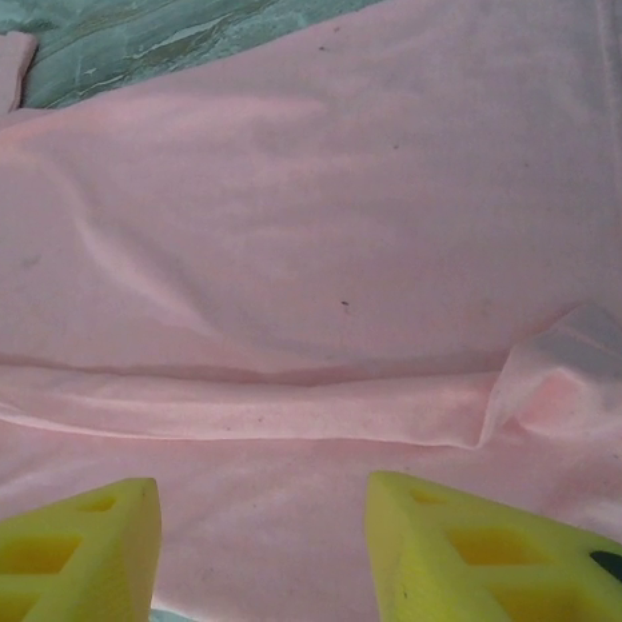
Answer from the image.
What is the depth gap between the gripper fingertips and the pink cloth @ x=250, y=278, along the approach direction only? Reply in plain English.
174 mm.

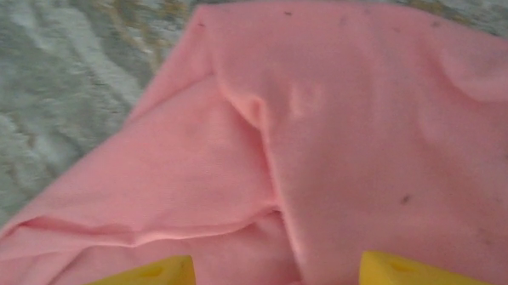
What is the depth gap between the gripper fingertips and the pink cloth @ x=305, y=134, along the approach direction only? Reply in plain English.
40 mm.

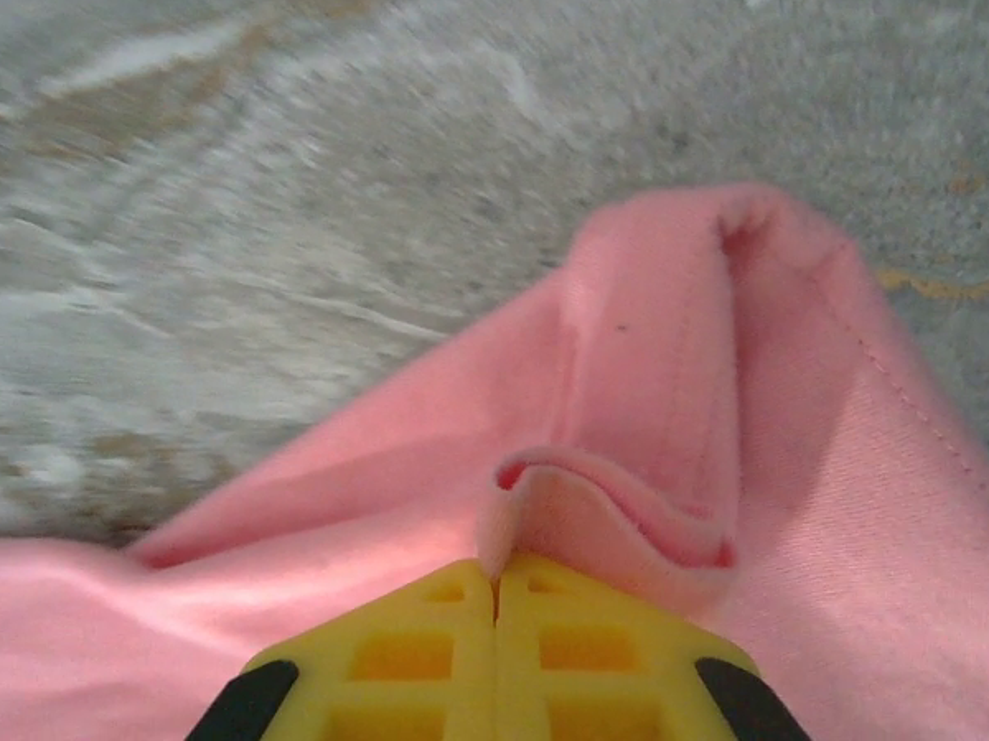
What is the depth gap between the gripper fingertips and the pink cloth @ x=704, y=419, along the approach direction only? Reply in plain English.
15 mm.

